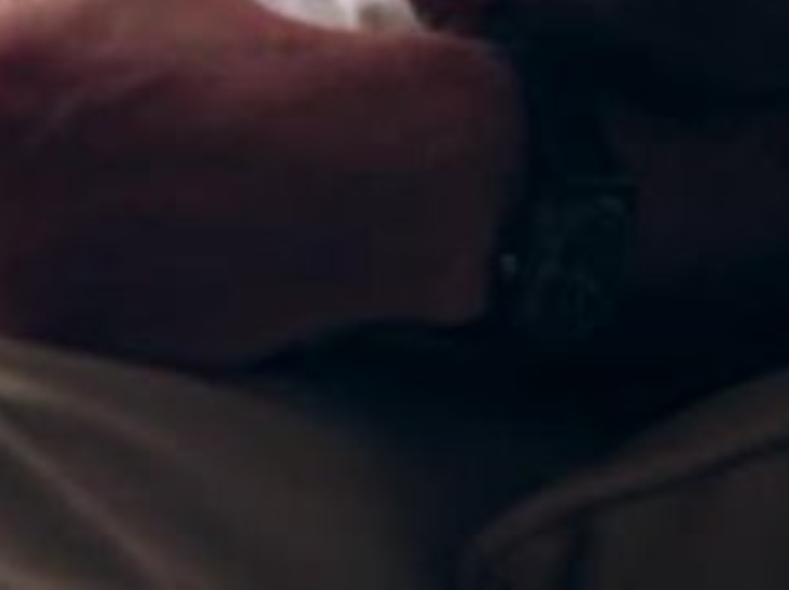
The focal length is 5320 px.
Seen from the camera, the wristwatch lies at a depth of 43.9 inches.
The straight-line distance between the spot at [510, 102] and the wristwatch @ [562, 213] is 1.0 inches.
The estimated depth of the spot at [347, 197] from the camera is 43.1 inches.
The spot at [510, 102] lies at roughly 44.1 inches from the camera.
